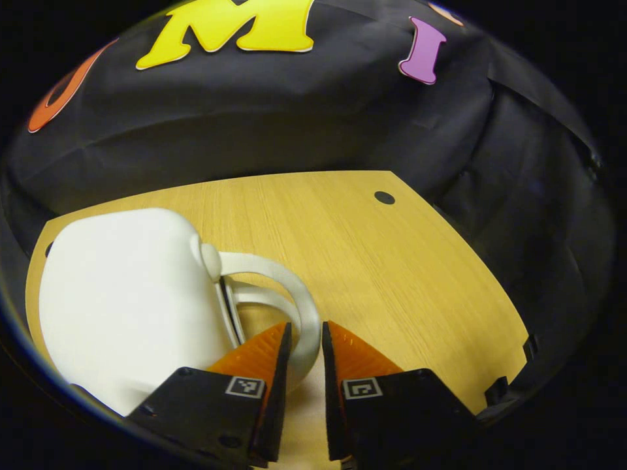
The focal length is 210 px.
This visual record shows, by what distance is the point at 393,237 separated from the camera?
1.230ft

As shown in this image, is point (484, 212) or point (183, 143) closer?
point (183, 143)

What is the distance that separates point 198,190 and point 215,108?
20.3cm

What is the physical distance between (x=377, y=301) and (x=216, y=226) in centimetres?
29.5

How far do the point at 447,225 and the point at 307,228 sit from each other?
13.64 inches

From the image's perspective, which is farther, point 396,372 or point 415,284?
point 415,284

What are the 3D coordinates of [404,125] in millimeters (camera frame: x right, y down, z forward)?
(242, -334, 442)

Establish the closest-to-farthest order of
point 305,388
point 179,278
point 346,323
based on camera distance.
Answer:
1. point 179,278
2. point 305,388
3. point 346,323

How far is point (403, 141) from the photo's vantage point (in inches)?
19.15

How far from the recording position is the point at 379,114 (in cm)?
40.1

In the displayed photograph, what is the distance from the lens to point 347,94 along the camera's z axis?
1.119 feet

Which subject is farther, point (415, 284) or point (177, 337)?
point (415, 284)

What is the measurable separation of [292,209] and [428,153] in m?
0.499

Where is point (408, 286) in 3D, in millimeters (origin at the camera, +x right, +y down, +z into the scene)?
(154, 95, 301)

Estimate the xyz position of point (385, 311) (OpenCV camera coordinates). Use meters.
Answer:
(0.103, 0.125, 0.266)

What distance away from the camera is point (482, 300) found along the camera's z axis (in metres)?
0.290

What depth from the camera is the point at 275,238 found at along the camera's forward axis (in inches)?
13.18

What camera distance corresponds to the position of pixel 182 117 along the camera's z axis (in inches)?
10.48

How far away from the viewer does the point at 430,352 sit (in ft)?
0.725

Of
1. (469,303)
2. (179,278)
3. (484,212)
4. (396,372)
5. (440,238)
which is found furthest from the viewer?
(484,212)

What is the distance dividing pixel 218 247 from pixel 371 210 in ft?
1.013

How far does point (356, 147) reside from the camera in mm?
469

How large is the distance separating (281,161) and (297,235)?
0.217 m
